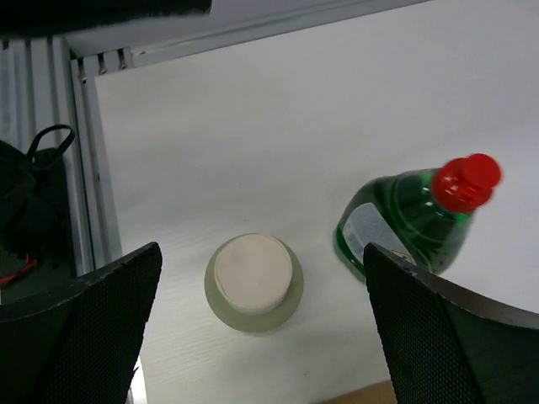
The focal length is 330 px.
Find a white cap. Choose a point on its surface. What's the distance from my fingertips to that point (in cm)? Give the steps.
Where the fingertips would meet: at (261, 249), depth ≈ 14.9 cm
White cap: at (253, 264), depth ≈ 19.6 cm
Ahead = object depth - fingertip depth = 19.6 - 14.9 = 4.7 cm
Right of the fingertips ≈ -0.5 cm
Down from the fingertips ≈ 1.5 cm
Distance = sqrt(ahead^2 + right^2 + down^2) = sqrt(4.7^2 + (-0.5)^2 + 1.5^2) = 5.0 cm
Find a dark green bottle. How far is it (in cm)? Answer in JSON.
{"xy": [416, 214], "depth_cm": 20.2}
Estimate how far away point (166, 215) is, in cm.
37.4
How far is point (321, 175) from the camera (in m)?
0.395
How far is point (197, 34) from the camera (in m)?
0.510
